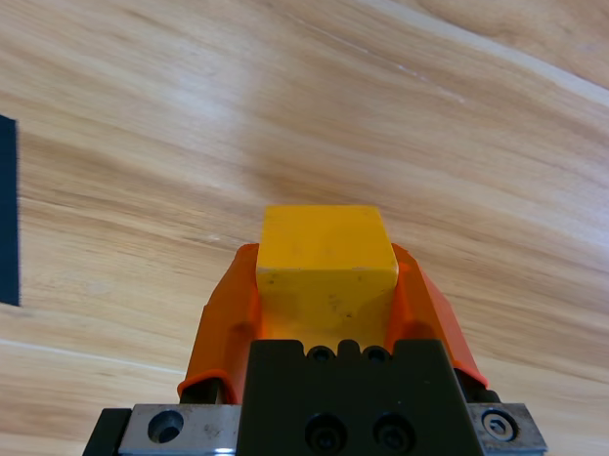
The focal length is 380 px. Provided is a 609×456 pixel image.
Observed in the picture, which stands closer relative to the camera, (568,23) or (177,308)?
(568,23)

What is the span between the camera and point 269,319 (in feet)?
0.396

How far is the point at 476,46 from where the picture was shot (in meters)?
0.148

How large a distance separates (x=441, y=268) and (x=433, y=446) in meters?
0.151

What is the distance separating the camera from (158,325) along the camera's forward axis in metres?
0.210

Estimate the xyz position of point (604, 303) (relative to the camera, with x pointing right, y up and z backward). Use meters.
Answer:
(0.178, -0.045, -0.224)

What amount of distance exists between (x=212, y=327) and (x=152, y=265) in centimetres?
10.4

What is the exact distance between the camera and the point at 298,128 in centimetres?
16.0

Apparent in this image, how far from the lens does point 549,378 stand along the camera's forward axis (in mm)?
257

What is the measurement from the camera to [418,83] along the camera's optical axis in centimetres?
15.4

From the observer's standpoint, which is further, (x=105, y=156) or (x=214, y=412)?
(x=105, y=156)

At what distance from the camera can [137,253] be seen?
18.5 cm

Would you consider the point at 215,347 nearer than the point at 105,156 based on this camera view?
Yes

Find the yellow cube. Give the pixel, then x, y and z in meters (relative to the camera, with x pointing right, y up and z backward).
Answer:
(326,262), at (0.006, -0.010, -0.112)

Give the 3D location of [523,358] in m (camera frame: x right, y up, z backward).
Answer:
(0.142, -0.085, -0.245)

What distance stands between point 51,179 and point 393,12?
0.155 metres

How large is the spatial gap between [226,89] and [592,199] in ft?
0.593

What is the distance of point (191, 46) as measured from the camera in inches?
5.58
